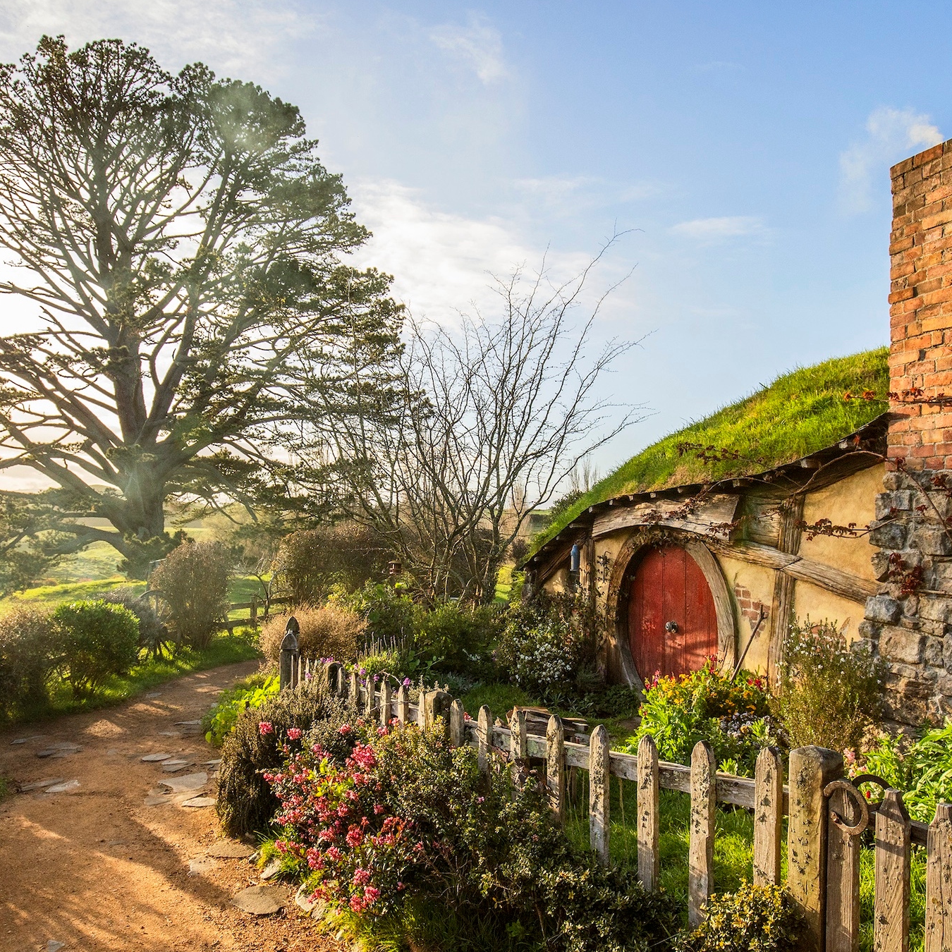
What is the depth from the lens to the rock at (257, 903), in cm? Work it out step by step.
Opposite edges: (232, 896), (283, 906)
Real size across the view ≈ 34.0 cm
Apparent size = √((283 − 232)² + (906 − 896)²) = 52 px
Focal length ≈ 780 px
Distance from the camera = focal length × real size / apparent size = 780 × 34.0 / 52 = 510.0 cm
